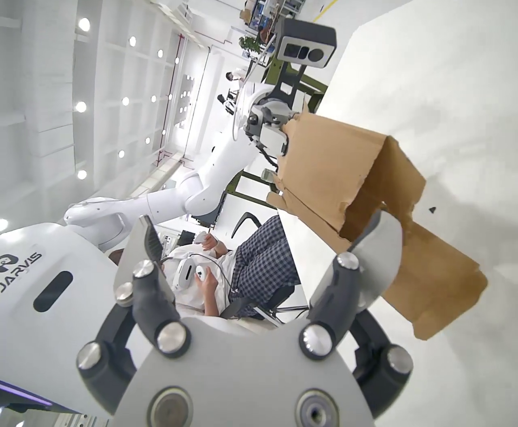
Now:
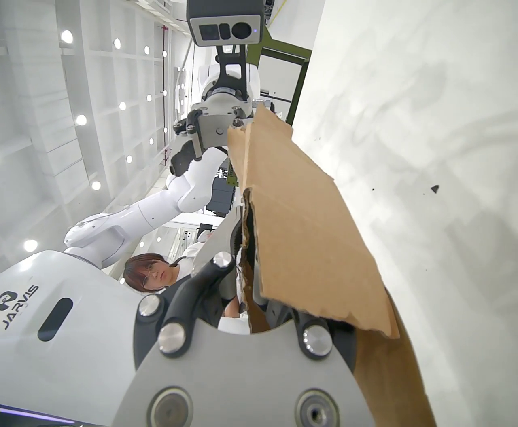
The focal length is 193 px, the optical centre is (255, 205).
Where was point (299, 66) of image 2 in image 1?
[309, 96]
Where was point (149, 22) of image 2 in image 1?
[167, 28]
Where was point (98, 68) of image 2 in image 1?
[108, 60]
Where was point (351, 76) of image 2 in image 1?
[363, 112]
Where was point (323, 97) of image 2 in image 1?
hidden
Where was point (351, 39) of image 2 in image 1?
[366, 82]
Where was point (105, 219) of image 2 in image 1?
[111, 204]
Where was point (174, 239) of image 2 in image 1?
hidden
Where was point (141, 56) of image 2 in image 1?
[154, 57]
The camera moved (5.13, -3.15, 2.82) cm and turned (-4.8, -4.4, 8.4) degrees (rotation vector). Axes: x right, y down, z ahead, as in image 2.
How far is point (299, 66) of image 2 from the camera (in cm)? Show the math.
In image 1: (309, 96)
Lens distortion: too large to triangulate
Depth by eye ≈ 83.4 cm
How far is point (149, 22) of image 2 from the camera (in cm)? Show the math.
In image 1: (167, 28)
Lens distortion: too large to triangulate
Depth by eye ≈ 473.1 cm
